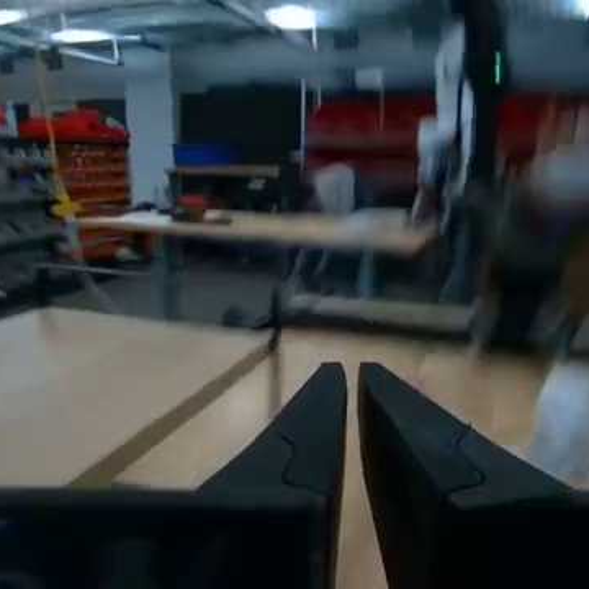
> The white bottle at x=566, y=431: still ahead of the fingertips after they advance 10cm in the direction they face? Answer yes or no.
Yes.
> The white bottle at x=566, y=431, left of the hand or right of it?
Right.
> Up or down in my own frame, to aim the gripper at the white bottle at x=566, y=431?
Down.
